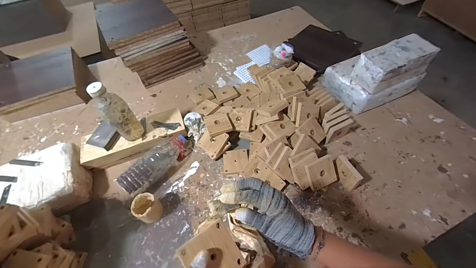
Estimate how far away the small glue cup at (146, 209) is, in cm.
59.0
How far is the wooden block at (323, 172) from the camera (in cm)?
60.0
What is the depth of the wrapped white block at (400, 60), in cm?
70.7
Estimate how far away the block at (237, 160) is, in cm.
69.2
